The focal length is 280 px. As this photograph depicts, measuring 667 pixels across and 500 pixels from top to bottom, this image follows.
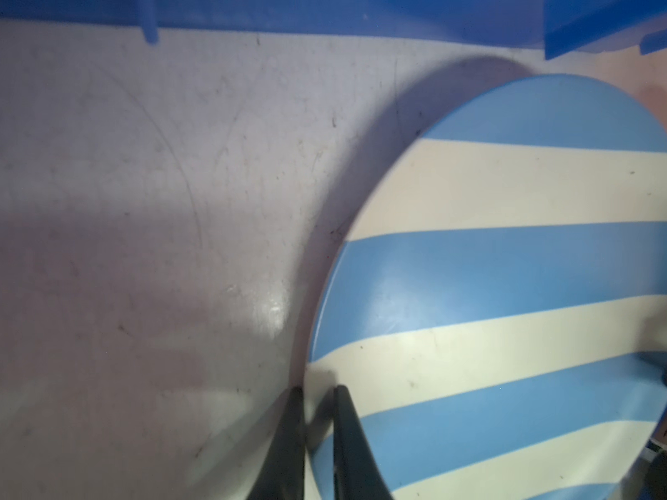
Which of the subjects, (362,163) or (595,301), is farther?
(595,301)

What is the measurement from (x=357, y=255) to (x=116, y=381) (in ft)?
0.242

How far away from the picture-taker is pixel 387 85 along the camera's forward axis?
9.5 centimetres

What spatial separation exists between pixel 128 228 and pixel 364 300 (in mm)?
69

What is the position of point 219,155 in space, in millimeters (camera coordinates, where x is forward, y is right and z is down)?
(74, -31, -24)

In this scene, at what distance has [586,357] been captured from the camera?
13.9cm

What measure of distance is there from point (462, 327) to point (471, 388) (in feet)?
0.084

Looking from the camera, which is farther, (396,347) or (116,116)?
(396,347)

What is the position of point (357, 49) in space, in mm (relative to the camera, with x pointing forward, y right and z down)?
(88, 7, -59)

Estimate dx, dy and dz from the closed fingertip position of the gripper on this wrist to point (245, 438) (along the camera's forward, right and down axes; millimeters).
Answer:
(-4, -23, 8)

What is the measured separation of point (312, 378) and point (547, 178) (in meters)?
0.110

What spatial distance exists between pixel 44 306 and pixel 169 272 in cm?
2.7

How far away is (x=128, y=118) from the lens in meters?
0.063

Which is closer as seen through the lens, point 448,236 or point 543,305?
point 448,236

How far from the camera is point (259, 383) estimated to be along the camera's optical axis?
9.1 cm

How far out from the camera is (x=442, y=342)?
0.106m

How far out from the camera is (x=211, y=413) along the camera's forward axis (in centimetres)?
8.5

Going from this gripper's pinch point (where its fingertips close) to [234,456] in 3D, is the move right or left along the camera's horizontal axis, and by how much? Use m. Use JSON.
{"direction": "left", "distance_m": 0.026}

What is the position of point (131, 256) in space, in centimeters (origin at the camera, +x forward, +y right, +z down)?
(6.8, -5.1, 0.1)

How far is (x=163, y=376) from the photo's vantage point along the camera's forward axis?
0.250ft

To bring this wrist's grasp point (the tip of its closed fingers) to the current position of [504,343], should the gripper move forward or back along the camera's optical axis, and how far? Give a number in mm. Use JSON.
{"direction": "forward", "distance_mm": 22}

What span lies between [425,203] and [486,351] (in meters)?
0.063

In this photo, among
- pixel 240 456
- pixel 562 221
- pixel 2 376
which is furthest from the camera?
pixel 562 221

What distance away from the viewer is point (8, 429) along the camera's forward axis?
0.200 feet

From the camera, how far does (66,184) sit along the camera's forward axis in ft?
0.196

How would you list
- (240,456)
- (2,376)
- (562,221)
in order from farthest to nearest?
(562,221), (240,456), (2,376)

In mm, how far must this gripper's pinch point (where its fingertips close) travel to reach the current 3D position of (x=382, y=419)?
25
